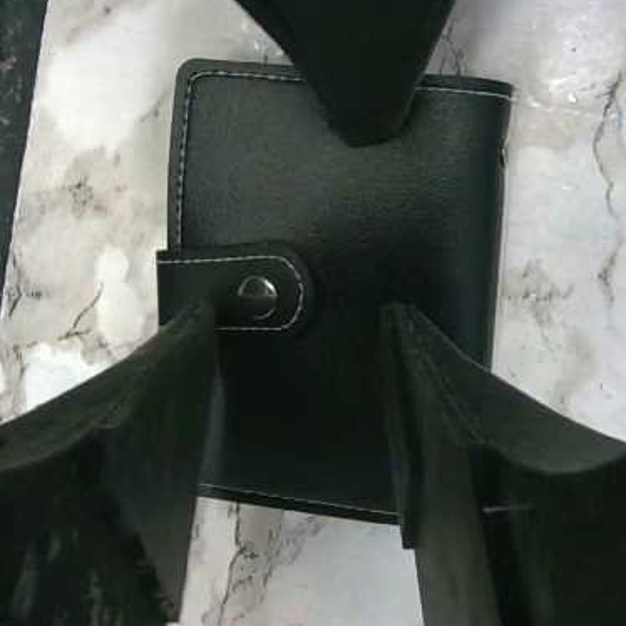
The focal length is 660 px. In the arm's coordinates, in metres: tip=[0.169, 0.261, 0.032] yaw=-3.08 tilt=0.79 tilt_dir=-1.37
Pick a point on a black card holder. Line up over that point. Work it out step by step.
Black card holder: at (300, 230)
Going straight down, the gripper lands at: (301, 319)
Gap right in the picture ≈ 0.000 m
Gap up in the picture ≈ 0.020 m
Picture right, in the arm's axes = (cos(yaw), sin(yaw)) = (cos(-3.08), sin(-3.08)) = (-0.998, -0.062)
Picture up, in the arm's axes = (-sin(yaw), cos(yaw)) = (0.062, -0.998)
Move = gap right × picture right + gap up × picture up = 0.000 × (-0.998, -0.062) + 0.020 × (0.062, -0.998) = (0.001, -0.020) m
Target = tip + move = (0.169, 0.261) + (0.001, -0.020) = (0.170, 0.241) m
Distance to move = √(0.001² + (-0.020)²) = 0.02002 m
Lined up before moving (within 0.02 m)? 0.02002 ≥ 0.02, so no
